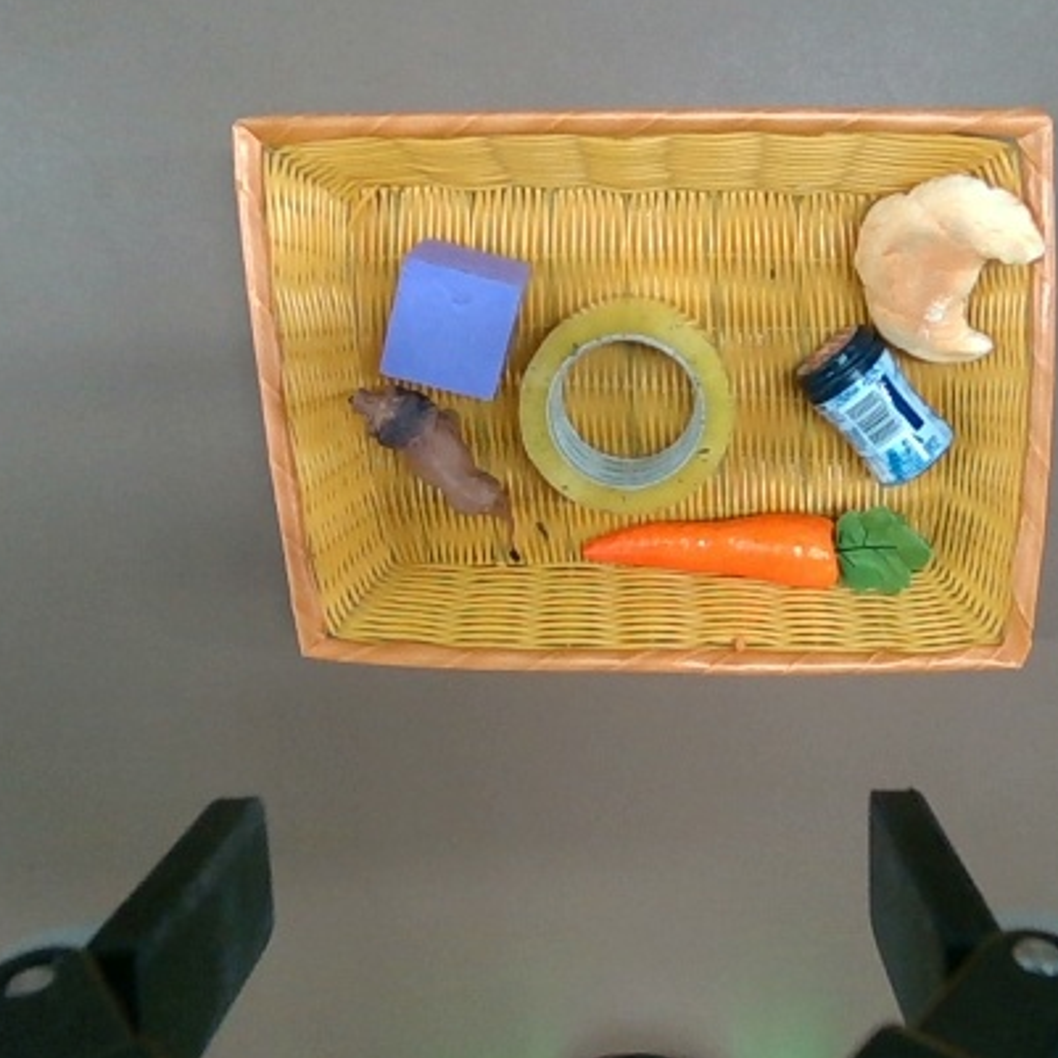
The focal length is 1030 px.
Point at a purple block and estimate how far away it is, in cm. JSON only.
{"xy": [460, 294], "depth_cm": 49.6}
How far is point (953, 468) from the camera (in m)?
0.560
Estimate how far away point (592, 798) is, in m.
0.627
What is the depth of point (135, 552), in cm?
60.1
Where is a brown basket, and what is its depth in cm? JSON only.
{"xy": [724, 215], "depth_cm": 55.0}
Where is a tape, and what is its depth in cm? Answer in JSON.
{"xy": [618, 484], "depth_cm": 54.0}
